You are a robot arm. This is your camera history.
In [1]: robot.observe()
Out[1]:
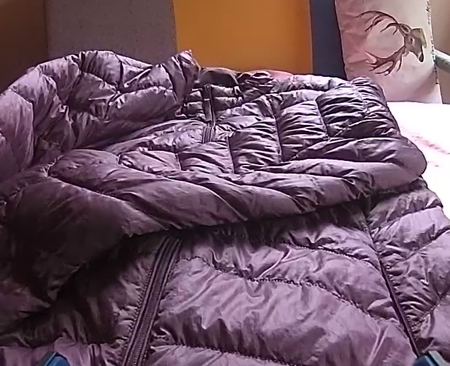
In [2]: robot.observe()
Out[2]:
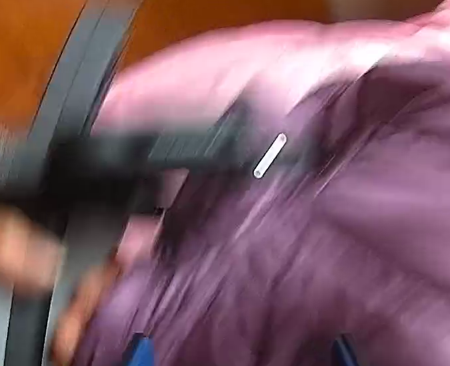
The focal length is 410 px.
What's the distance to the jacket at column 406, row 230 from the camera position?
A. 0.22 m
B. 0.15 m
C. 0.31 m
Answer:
B
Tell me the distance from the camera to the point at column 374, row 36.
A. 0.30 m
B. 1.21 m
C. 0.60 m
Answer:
C
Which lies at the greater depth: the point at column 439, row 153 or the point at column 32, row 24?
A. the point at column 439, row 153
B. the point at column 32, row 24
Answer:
B
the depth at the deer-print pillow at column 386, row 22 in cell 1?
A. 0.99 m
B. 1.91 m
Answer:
A
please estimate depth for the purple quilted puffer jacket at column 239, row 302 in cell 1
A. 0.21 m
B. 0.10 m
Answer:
A
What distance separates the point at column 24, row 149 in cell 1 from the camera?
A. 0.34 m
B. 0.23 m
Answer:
A
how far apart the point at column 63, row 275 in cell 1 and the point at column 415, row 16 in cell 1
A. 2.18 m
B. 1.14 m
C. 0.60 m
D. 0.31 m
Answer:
B
